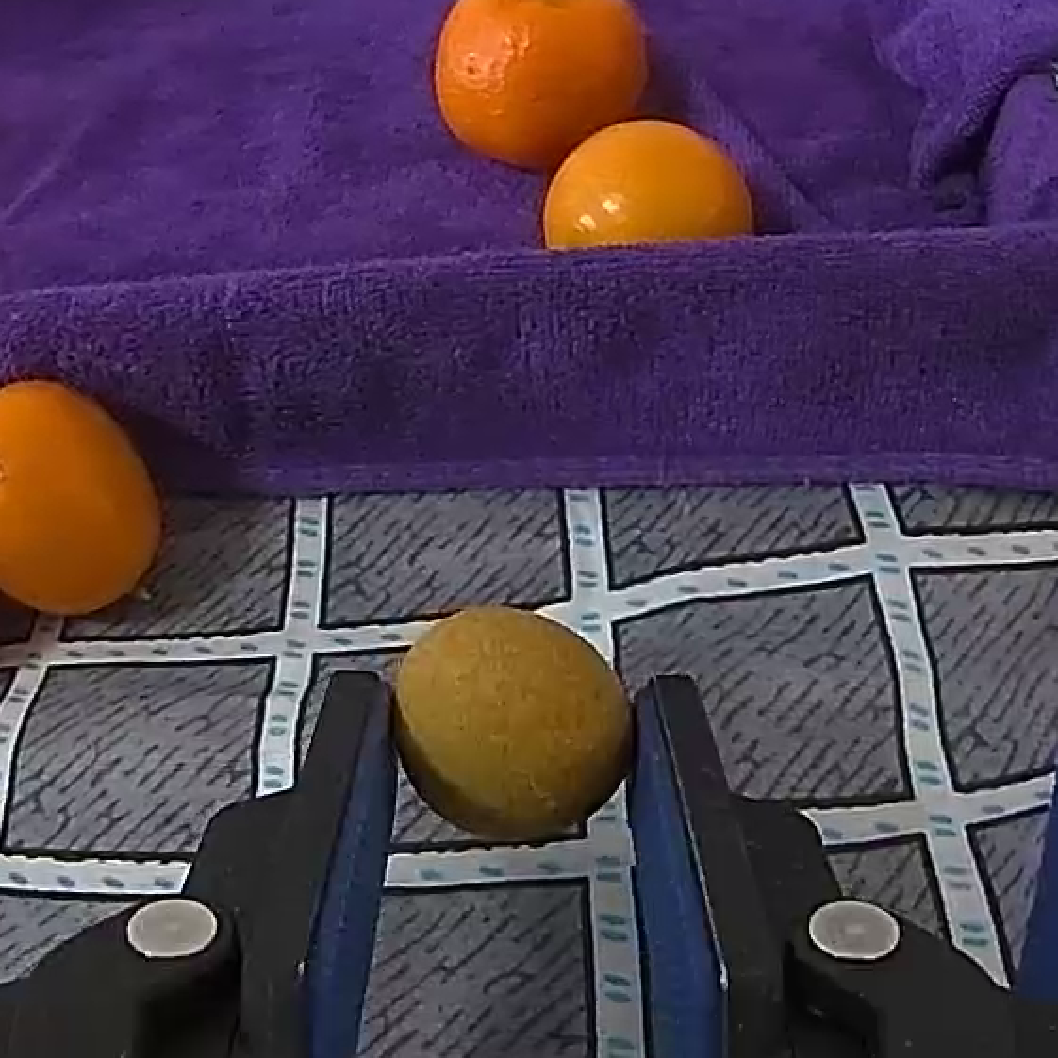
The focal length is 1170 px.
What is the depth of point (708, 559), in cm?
15.9
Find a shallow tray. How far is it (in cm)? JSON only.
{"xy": [300, 374], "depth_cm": 16.4}
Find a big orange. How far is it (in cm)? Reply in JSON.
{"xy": [542, 63], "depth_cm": 21.2}
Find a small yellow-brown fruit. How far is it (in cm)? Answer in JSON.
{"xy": [515, 727], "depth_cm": 10.8}
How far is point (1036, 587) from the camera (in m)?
0.15
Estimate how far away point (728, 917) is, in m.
0.08
